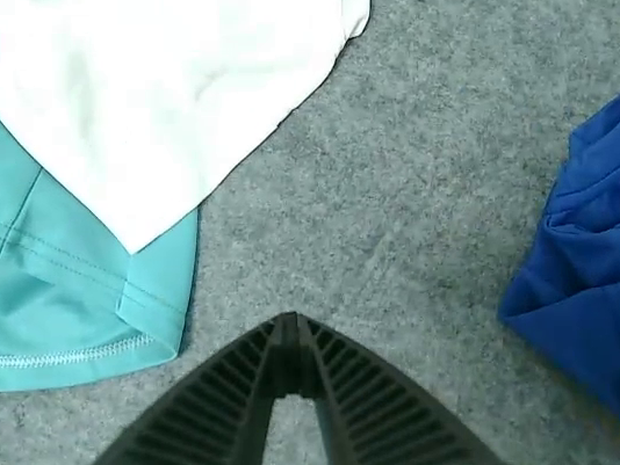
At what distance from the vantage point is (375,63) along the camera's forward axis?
290 mm

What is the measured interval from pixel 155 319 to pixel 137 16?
0.151 metres

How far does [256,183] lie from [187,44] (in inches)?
3.07

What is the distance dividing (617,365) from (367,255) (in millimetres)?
133

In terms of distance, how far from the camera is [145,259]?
10.71 inches

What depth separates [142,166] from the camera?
272 mm

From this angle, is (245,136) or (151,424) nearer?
(151,424)

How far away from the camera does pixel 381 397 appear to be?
0.321ft

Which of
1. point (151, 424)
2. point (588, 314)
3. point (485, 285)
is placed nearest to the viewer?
point (151, 424)

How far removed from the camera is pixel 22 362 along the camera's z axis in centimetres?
27.2

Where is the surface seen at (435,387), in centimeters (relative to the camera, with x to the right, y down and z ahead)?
(6.5, 8.1, 26.9)

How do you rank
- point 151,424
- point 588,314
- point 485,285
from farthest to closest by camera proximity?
point 485,285 → point 588,314 → point 151,424

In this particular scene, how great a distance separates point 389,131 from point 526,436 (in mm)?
176

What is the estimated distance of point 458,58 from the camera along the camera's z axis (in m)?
0.290

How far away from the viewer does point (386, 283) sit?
0.276 metres

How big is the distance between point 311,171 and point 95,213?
11.3 cm

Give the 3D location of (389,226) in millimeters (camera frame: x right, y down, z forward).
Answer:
(43, -3, 279)

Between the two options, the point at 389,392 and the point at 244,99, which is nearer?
the point at 389,392

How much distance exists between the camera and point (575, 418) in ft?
0.877

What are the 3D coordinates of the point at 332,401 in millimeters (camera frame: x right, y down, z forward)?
(4, 32, 99)

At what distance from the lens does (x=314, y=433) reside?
267 mm

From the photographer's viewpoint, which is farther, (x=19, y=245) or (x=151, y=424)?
(x=19, y=245)

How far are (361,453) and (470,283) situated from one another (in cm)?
20.6
